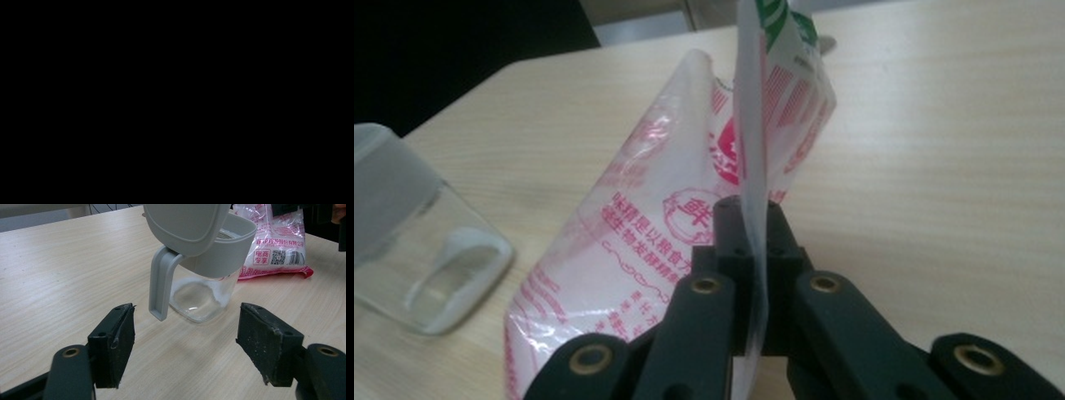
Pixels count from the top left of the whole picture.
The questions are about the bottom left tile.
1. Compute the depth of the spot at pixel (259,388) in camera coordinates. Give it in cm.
That's 15.1 centimetres.
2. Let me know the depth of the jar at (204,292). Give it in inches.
The depth is 9.9 inches.
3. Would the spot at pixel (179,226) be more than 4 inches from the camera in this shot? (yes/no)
yes
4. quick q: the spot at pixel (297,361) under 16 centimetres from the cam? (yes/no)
yes
